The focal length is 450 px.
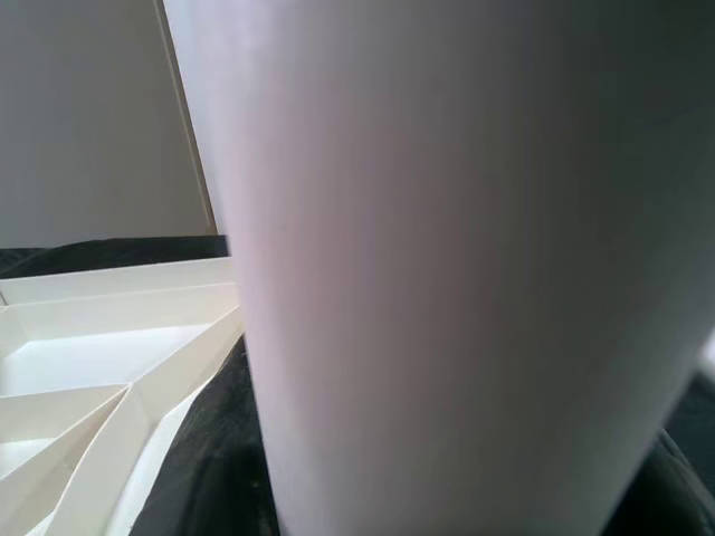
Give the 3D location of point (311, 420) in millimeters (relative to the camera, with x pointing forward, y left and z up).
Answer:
(58, 6, -20)

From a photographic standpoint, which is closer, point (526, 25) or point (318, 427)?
point (526, 25)

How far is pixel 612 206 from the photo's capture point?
0.044m

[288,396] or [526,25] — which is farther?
[288,396]

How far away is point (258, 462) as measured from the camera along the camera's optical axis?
6.1cm

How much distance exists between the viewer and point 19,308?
320mm

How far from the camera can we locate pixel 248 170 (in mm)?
51

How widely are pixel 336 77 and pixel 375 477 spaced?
0.159ft

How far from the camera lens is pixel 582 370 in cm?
5.1

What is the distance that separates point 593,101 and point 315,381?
0.042 meters

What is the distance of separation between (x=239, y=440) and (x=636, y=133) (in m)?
0.058

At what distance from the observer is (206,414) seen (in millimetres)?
65

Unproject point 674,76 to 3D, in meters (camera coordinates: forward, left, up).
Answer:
(0.040, -0.028, 0.016)

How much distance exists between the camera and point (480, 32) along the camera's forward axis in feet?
0.125

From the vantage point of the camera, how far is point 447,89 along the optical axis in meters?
0.040

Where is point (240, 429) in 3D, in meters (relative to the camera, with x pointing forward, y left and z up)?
(0.062, 0.016, -0.023)

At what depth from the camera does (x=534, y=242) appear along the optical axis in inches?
1.76

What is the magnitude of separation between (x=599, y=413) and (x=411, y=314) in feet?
0.092
